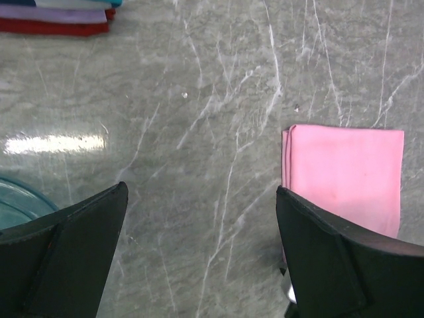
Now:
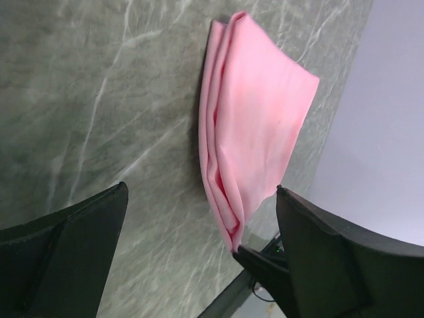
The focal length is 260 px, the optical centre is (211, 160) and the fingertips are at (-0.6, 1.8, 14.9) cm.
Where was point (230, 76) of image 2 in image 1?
[295, 157]
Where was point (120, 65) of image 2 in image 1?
[237, 159]
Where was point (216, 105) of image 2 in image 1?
[290, 173]
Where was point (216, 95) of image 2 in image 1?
[289, 168]
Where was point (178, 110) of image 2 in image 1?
[271, 175]
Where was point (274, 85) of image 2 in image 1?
[342, 149]
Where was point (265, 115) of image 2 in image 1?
[342, 172]
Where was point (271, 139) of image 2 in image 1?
[360, 188]
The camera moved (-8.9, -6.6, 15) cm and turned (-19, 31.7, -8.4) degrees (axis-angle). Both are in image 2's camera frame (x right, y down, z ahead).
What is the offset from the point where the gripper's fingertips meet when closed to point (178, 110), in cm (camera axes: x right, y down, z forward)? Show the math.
In image 1: (271, 175)
Lens distortion: small
Corrected for the turn = (271, 175) rotated by (19, -31.7, 8.4) degrees = (125, 82)
Parallax in x = 125 - 178 = -53 px
Pixels from centre = 125 - 211 = -86 px
Depth = (focal length * move right - pixels from centre * move ahead) / parallax = (260 * (-8.9) - (-86) * 15) / (-53) = (-2314 - (-1290)) / (-53) = -1024 / (-53) = 19.3 cm
Right of the camera = (x - centre x) * depth / focal length = (178 - 211) * 19.3 / 260 = -2.4 cm
Down from the camera = (y - centre y) * depth / focal length = (110 - 160) * 19.3 / 260 = -3.7 cm
Offset = (right, down, depth) - fingertips = (-2.4, -3.7, 19.3) - (-0.6, 1.8, 14.9) = (-1.8, -5.5, 4.4) cm
Between the fingers? no
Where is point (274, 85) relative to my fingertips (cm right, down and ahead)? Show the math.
In image 1: (342, 149)
Lens distortion: small
Corrected for the turn = (342, 149) rotated by (19, -31.7, 8.4) degrees = (197, 71)
Parallax in x = 197 - 274 = -77 px
Pixels from centre = 197 - 211 = -14 px
Depth = (focal length * move right - pixels from centre * move ahead) / parallax = (260 * (-8.9) - (-14) * 15) / (-77) = (-2314 - (-210)) / (-77) = -2104 / (-77) = 27.3 cm
Right of the camera ≈ 6.7 cm
Down from the camera ≈ -8.0 cm
Offset = (right, down, depth) - fingertips = (6.7, -8.0, 27.3) - (-0.6, 1.8, 14.9) = (7.3, -9.8, 12.4) cm
Between the fingers? no
